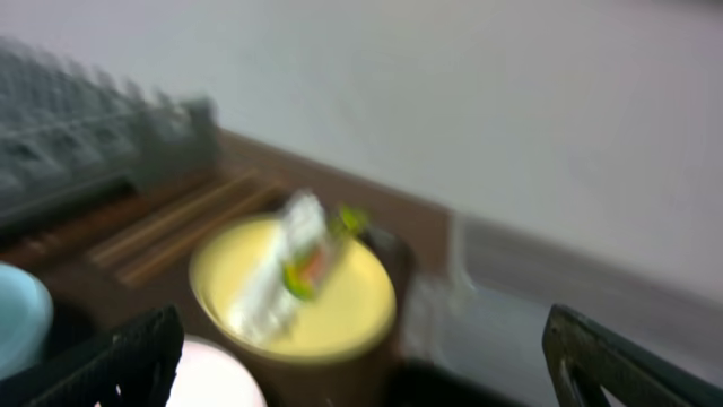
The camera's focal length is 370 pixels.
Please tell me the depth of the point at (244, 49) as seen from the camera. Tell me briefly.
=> The point at (244, 49) sits about 62.5 centimetres away.
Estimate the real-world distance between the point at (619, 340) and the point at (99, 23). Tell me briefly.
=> About 90.5 centimetres, straight-line.
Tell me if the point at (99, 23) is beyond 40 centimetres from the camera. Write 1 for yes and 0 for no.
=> 1
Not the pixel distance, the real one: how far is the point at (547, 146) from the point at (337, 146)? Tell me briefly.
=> Around 33.1 centimetres.
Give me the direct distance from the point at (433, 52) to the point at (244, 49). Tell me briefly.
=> Just about 32.0 centimetres.
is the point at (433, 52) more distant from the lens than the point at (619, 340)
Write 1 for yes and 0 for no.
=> 1
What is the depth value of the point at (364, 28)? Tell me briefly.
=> It's 55.6 centimetres away.
